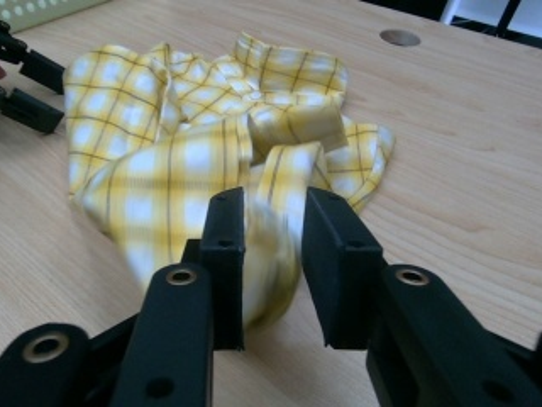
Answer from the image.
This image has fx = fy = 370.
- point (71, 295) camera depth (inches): 7.7
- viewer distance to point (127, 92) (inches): 10.8
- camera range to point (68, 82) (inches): 11.2
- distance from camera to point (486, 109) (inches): 14.6
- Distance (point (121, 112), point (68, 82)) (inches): 2.5
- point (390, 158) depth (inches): 12.0
